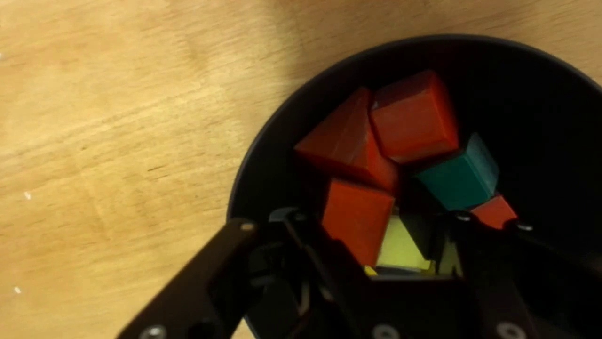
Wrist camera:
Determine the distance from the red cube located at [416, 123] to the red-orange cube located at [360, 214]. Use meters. Approximately 0.045 m
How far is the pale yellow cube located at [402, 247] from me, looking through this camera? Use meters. Approximately 0.169 m
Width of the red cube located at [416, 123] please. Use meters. Approximately 0.034 m
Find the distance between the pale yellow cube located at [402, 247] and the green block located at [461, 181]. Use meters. Approximately 0.043 m
